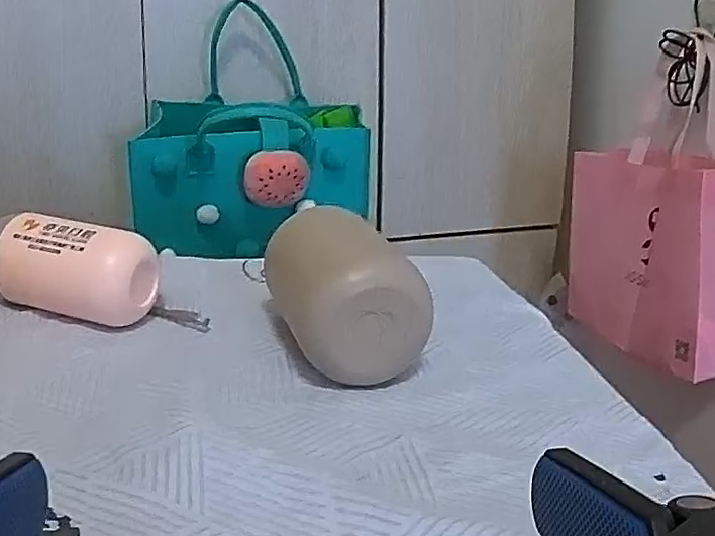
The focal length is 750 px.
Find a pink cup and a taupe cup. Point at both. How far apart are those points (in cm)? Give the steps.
Pink cup: at (72, 270), depth: about 45.1 cm
Taupe cup: at (347, 303), depth: about 38.2 cm
Difference across the image: about 16.5 cm
Depth difference = 45.1 - 38.2 = 6.9 cm
Straight-line distance = sqrt(difference across the image^2 + depth difference^2) = sqrt(16.5^2 + 6.9^2) = 17.9 cm
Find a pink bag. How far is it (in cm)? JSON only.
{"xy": [650, 268], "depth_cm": 91.7}
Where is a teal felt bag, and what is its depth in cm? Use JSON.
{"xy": [248, 187], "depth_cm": 89.9}
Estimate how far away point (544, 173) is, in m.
1.260
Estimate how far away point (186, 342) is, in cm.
45.2
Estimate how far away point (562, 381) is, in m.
0.412
